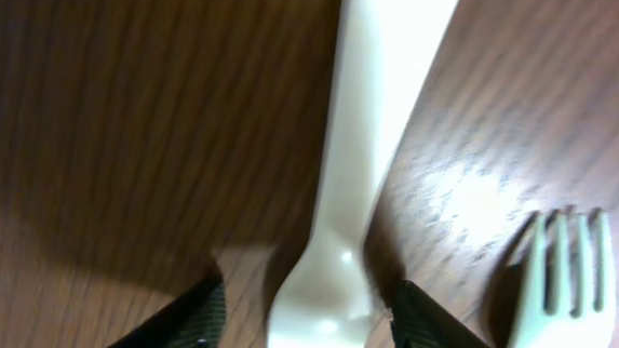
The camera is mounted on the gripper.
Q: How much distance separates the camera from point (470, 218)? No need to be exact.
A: Depth: 9 cm.
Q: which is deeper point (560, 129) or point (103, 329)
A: My answer is point (103, 329).
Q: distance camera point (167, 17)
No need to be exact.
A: About 7 cm from the camera.
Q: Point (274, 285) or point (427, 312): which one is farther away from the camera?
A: Point (274, 285), it's more distant.
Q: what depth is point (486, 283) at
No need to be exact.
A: Point (486, 283) sits about 10 cm away.
